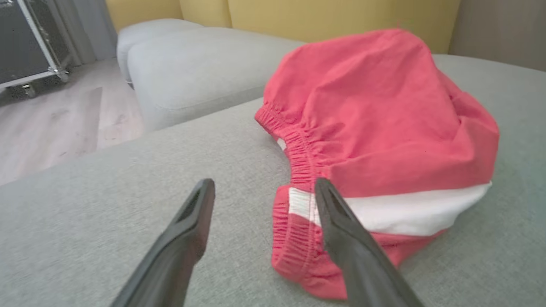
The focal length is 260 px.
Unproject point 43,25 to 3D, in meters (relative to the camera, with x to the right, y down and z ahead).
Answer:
(-1.844, -1.040, 1.960)

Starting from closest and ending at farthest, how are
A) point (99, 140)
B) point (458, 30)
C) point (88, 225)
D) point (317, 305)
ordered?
point (317, 305) < point (88, 225) < point (458, 30) < point (99, 140)

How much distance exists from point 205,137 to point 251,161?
0.295 ft

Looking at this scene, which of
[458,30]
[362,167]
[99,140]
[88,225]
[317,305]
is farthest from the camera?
[99,140]

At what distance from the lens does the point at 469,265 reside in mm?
152

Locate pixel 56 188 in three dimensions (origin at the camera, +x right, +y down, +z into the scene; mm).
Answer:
(-225, 36, 250)

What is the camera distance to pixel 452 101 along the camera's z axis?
215mm

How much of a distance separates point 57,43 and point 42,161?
5.815 feet

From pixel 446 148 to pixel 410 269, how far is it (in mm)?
84

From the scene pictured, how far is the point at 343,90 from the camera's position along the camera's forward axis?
0.241m

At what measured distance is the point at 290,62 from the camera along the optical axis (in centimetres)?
27.8

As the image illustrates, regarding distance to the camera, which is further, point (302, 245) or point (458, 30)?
point (458, 30)

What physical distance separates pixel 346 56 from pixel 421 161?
14.5cm

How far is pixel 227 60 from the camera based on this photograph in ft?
2.237

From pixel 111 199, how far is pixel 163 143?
106mm

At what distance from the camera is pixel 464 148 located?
0.166 meters

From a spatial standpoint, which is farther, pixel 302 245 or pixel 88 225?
pixel 88 225

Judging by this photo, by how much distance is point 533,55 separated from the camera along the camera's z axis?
2.345ft

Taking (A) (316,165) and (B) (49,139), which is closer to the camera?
(A) (316,165)

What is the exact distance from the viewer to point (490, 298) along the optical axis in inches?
5.40

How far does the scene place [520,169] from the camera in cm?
21.9

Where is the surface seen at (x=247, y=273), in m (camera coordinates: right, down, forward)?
(-0.016, 0.075, 0.155)

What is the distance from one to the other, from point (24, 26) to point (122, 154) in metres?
2.328
